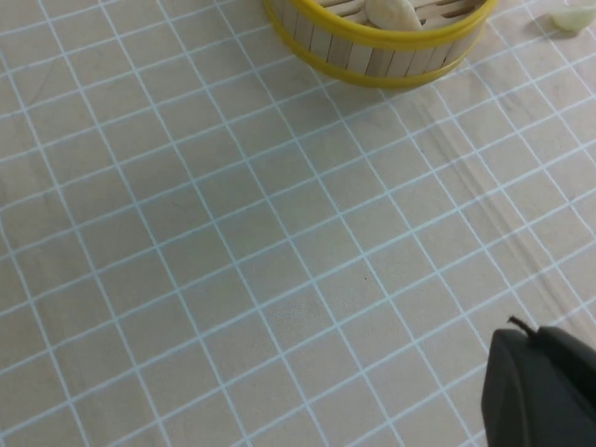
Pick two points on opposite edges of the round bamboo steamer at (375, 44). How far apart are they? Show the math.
Physical size ≈ 17.6 cm
Edges: (285, 44), (474, 44)
Apparent size = 474 - 285 = 189 px
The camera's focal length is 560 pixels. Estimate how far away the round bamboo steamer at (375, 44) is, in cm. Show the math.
Distance = focal length * physical size / apparent size = 560 * 17.6 / 189 = 52.1 cm
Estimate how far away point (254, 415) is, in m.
0.402
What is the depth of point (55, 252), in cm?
42.5
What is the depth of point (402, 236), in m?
0.474
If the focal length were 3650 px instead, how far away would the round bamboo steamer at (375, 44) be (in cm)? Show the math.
Distance = focal length * physical size / apparent size = 3650 * 17.6 / 189 = 339.9 cm
